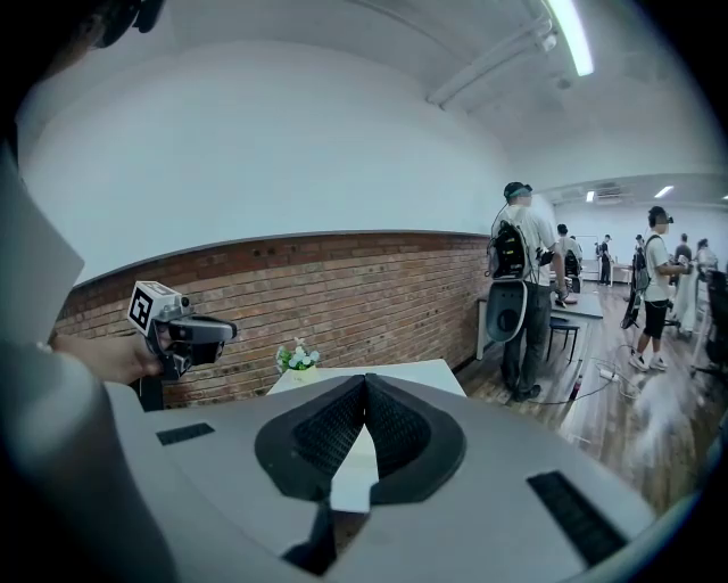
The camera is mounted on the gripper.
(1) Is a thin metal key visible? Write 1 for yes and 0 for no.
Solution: 0
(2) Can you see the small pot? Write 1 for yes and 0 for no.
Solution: 1
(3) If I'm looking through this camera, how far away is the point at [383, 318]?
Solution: Approx. 1182 millimetres.
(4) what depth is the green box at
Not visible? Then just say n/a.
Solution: n/a
